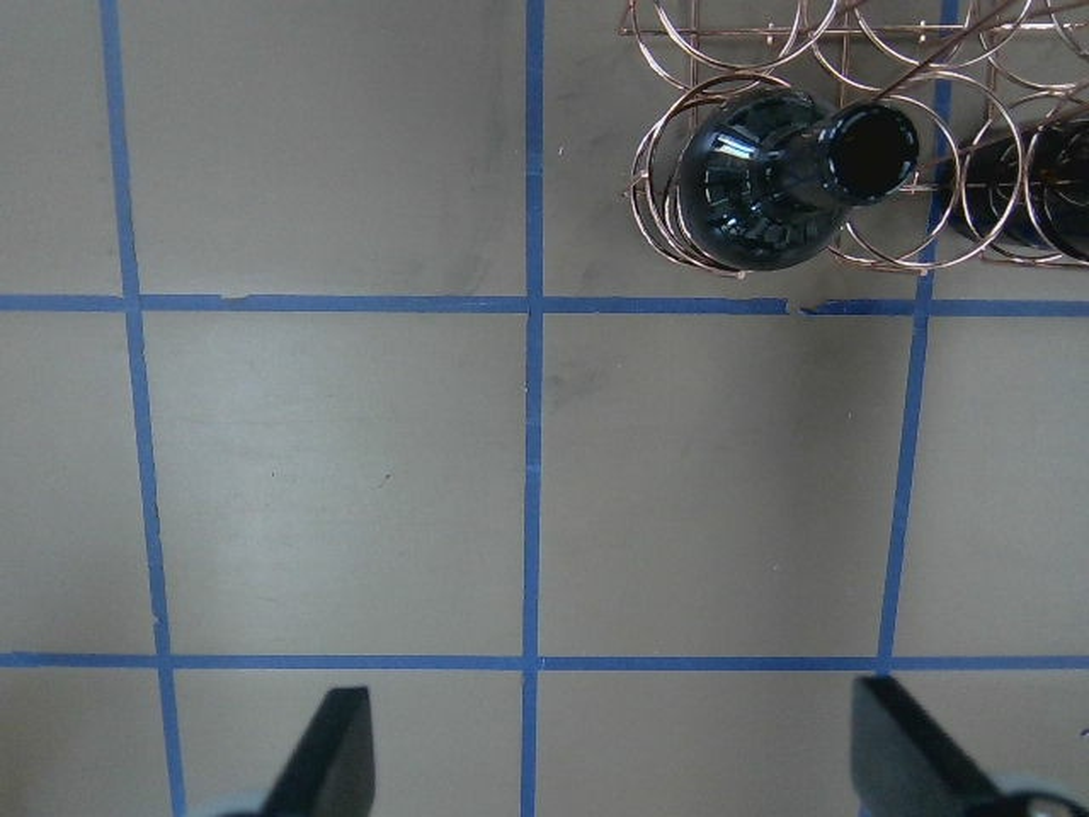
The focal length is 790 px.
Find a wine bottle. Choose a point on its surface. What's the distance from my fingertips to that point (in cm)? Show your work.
Where the fingertips would meet: at (607, 699), depth: about 16.0 cm
Wine bottle: at (776, 169), depth: about 26.7 cm
Ahead = object depth - fingertip depth = 26.7 - 16.0 = 10.7 cm
Right of the fingertips: about 6.5 cm
Down from the fingertips: about -14.0 cm
Distance = sqrt(ahead^2 + right^2 + down^2) = sqrt(10.7^2 + 6.5^2 + (-14.0)^2) = 18.8 cm
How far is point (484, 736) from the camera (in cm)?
53.8
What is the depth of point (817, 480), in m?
0.503
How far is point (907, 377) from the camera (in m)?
0.490
